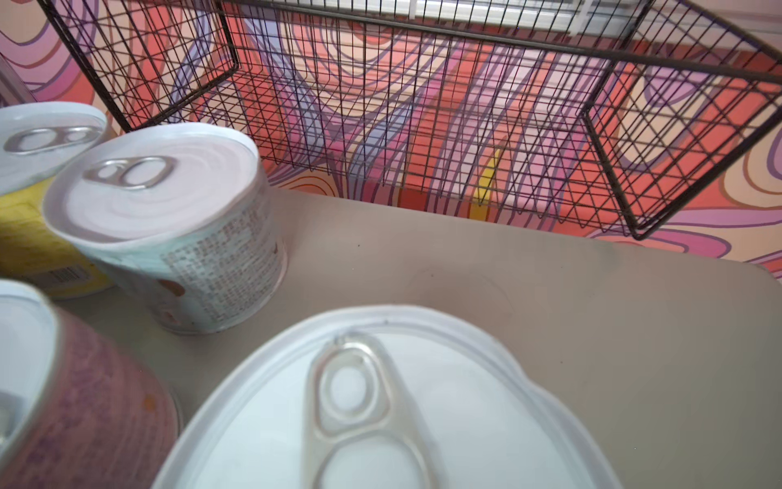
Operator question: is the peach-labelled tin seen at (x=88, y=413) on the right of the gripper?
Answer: nope
